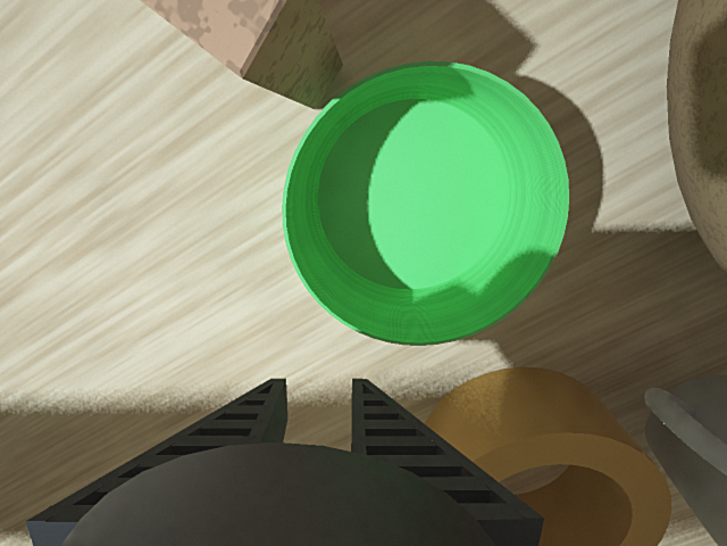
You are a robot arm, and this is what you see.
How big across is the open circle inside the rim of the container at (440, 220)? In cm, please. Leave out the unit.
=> 10
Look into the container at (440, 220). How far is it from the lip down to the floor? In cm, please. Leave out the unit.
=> 4
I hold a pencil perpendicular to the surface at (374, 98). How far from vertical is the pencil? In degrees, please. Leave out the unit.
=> 76
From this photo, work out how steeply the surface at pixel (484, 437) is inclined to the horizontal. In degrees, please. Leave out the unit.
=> 90
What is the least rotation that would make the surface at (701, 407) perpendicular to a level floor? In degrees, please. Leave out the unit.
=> 8
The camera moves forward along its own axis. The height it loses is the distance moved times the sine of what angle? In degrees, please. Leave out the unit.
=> 70
